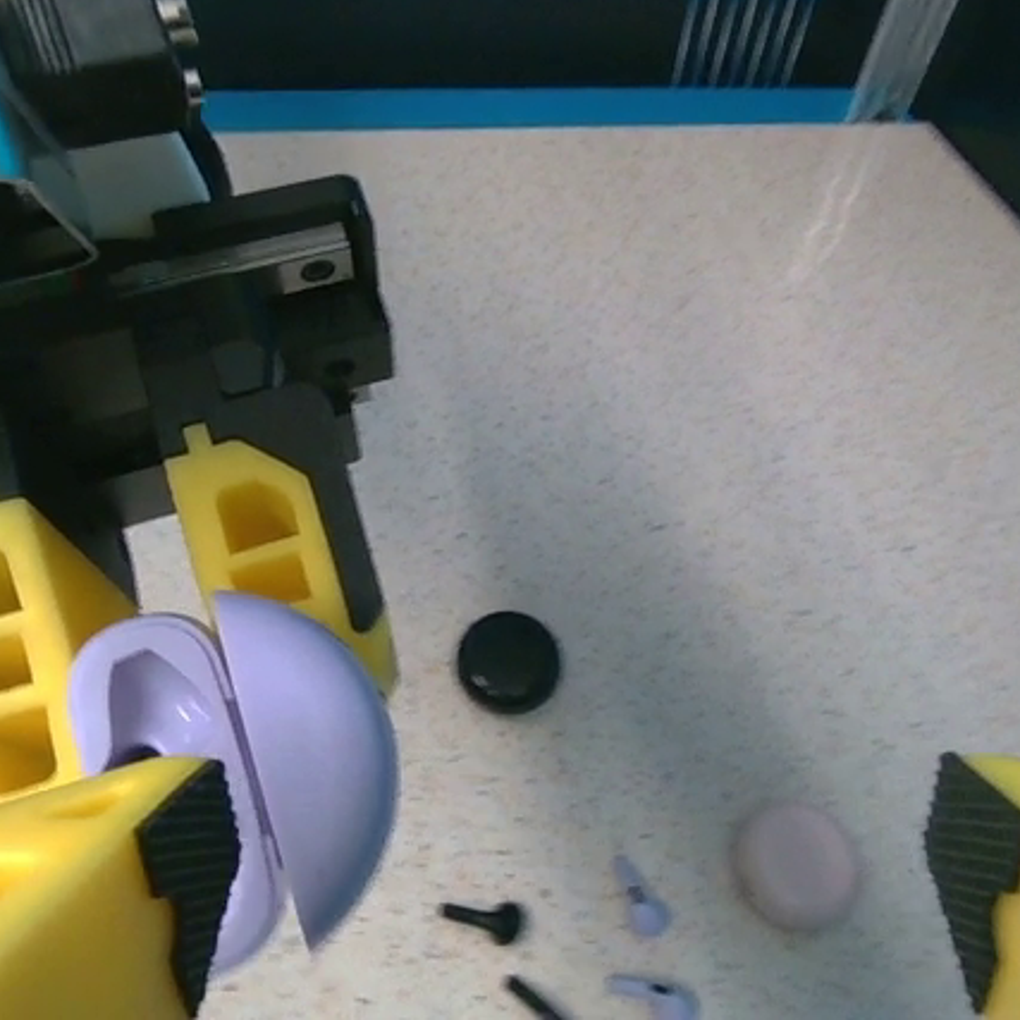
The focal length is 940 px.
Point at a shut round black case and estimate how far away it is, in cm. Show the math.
Location: (512, 662)
Opposite edges: (457, 664), (560, 664)
Span in the image = 560 - 457 = 103 px
Physical span: about 4.6 cm
Depth = focal length * physical span / span in the image = 940 * 4.6 / 103 = 42.0 cm
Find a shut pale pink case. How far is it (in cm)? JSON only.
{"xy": [796, 865], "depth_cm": 37.4}
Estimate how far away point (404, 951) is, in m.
0.351
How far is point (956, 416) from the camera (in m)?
0.597
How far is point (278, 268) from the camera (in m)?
0.157
